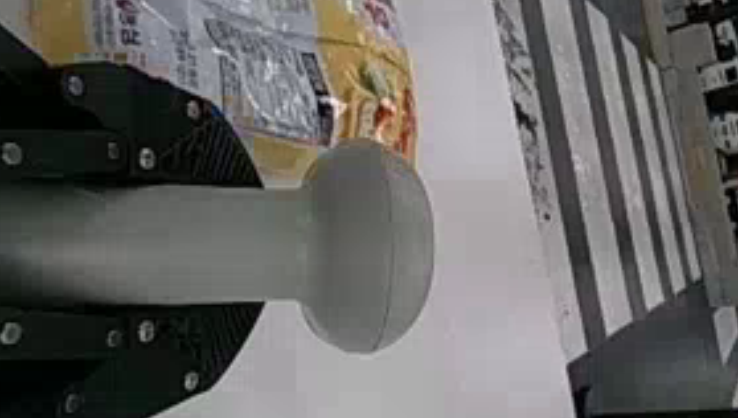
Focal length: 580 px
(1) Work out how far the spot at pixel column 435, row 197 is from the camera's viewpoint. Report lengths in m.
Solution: 0.49 m
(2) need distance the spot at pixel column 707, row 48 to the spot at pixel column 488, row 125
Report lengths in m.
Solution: 6.49 m
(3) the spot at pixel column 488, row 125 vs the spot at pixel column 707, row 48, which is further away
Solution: The spot at pixel column 707, row 48
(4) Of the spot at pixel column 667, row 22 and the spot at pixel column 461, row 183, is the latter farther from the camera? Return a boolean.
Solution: False
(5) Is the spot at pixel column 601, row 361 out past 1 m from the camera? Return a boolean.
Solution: True
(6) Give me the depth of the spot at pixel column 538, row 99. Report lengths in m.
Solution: 2.83 m
